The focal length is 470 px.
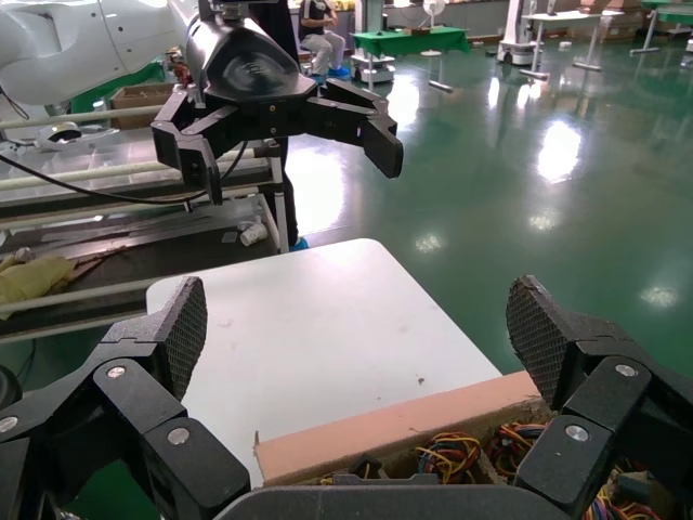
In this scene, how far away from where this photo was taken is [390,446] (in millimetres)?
393

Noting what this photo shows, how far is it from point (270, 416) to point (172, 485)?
691mm

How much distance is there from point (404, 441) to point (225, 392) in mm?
452

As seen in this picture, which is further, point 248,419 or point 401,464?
point 248,419

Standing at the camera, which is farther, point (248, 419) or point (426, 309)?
point (426, 309)

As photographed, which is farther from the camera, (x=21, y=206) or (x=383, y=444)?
(x=21, y=206)

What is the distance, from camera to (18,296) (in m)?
1.437

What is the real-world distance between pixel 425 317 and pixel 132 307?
0.990m

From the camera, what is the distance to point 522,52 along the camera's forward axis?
5477 millimetres

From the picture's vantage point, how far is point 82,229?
1.820 meters

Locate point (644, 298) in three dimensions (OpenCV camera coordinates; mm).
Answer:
(1288, 167, 2092)

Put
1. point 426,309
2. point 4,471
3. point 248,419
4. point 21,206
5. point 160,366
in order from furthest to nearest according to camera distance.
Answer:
point 21,206
point 426,309
point 248,419
point 160,366
point 4,471

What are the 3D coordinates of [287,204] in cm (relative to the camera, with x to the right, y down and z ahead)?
(-18.8, -17.6, 148.8)

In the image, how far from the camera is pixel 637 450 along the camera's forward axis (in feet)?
0.327

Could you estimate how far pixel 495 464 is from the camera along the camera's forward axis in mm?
420

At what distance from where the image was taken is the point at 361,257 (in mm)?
1129

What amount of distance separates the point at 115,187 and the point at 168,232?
0.521 m

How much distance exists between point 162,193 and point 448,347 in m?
0.908

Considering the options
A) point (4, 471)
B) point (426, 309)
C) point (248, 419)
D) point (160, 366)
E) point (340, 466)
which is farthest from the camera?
point (426, 309)

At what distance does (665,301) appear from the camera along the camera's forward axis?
2074 mm

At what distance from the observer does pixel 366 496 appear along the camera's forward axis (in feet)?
0.212

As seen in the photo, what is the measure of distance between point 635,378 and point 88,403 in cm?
11.2

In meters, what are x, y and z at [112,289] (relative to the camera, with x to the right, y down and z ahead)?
(-0.726, 0.092, 1.421)
